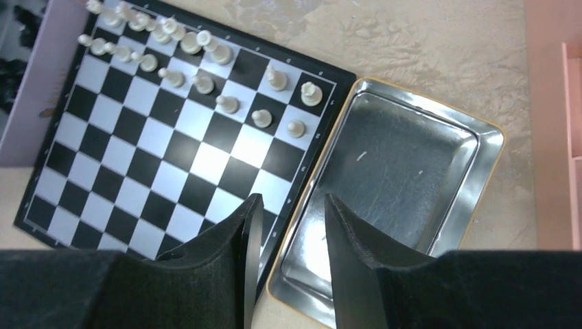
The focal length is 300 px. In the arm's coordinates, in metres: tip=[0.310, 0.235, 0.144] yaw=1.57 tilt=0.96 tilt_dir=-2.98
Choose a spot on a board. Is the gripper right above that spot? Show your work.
Board: pixel (154, 161)
Going straight down, the gripper lands at: (324, 192)
Gap right in the picture ≈ -0.164 m
Gap up in the picture ≈ 0.029 m
Picture right, in the arm's axes = (cos(yaw), sin(yaw)) = (cos(1.57), sin(1.57)) = (0.001, 1.000)
Picture up, in the arm's axes = (-sin(yaw), cos(yaw)) = (-1.000, 0.001)
Move = gap right * picture right + gap up * picture up = -0.164 * (0.001, 1.000) + 0.029 * (-1.000, 0.001) = (-0.029, -0.164) m
New position = tip + move = (0.310, 0.235) + (-0.029, -0.164) = (0.281, 0.071) m
Distance to move = sqrt((-0.029)^2 + (-0.164)^2) = 0.167 m
Lined up (within 0.02 m)? 0.167 >= 0.02, so no
